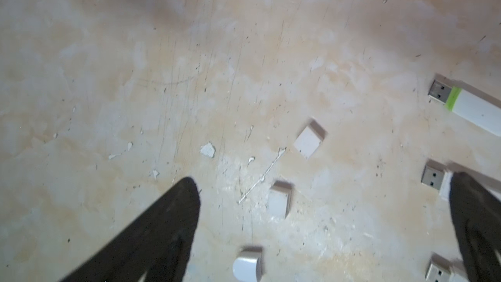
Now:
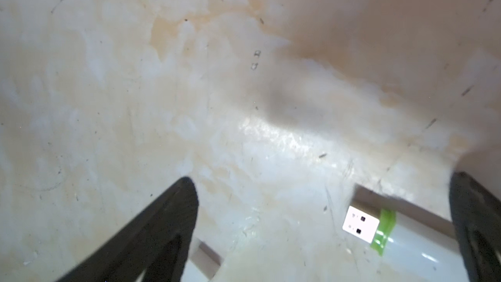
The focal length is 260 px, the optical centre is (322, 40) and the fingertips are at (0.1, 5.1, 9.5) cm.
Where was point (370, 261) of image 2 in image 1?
[438, 126]
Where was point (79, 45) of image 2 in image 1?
out of view
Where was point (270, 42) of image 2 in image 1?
out of view
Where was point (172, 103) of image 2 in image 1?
[321, 20]
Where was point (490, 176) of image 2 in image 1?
out of view
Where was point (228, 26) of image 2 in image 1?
out of view
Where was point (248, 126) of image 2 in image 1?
[372, 36]
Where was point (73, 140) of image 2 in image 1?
[222, 43]
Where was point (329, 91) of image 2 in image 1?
[428, 18]
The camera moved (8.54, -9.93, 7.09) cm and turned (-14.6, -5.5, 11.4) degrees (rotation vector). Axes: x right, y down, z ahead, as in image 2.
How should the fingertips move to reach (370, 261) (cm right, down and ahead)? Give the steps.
Match in image 1: (438, 126)
Lens distortion: small
With the camera's turn undone = (438, 126) rotated by (14.6, 5.5, -11.4) degrees = (473, 33)
Disparity in y = 33 − 261 = -228 px
Pixels from centre = 33 − 40 = -7 px
Depth = (focal length × move down − pixels from centre × move ahead) / disparity = (260 × (-9.93) − (-7) × 7.09) / (-228) = (-2581.8 − (-49.63)) / (-228) = -2532.17 / (-228) = 11.1 cm
Right of the camera ≈ 2.0 cm
Down from the camera ≈ 8.8 cm
Offset = (right, down, depth) − fingertips = (2.0, 8.8, 11.1) − (0.1, 5.1, 9.5) = (1.9, 3.7, 1.6) cm
Between the fingers? no
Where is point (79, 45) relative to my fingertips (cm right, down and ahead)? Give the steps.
Match in image 1: out of view, so can't triangulate
Estimated depth ≈ 14.4 cm
Right of the camera = (x − centre x) × depth / focal length = (79 − 322) × 14.4 / 260 = -13.5 cm
Down from the camera = (y − centre y) × depth / focal length = (45 − 40) × 14.4 / 260 = 0.3 cm
Offset = (right, down, depth) − fingertips = (-13.5, 0.3, 14.4) − (0.1, 5.1, 9.5) = (-13.6, -4.8, 4.9) cm
Between the fingers? no
